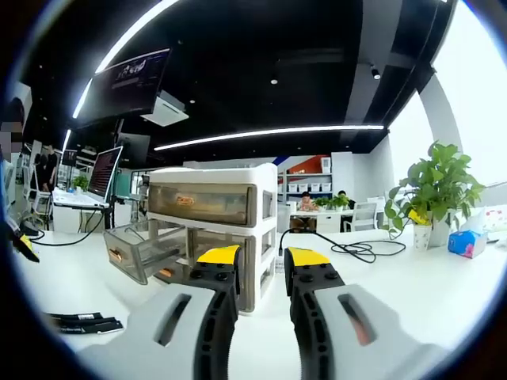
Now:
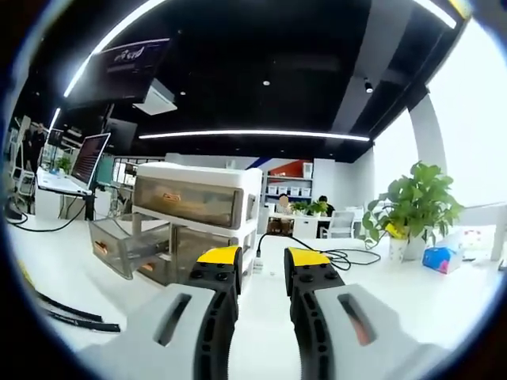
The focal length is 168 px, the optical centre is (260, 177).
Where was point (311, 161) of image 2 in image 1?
[329, 156]
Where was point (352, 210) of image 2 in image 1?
[373, 200]
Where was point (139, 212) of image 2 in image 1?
[154, 218]
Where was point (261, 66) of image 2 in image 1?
[264, 65]
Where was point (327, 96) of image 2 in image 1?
[336, 88]
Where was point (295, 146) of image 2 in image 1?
[311, 142]
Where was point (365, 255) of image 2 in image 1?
[390, 245]
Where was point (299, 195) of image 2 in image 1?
[320, 191]
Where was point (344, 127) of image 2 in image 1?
[357, 118]
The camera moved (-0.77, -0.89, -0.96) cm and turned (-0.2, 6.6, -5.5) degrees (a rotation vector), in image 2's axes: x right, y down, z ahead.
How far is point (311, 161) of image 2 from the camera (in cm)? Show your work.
In image 1: (329, 156)
Lens distortion: too large to triangulate
Estimated depth ≈ 533.2 cm
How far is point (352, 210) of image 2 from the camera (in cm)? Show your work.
In image 1: (373, 200)
Lens distortion: too large to triangulate
Estimated depth ≈ 263.4 cm
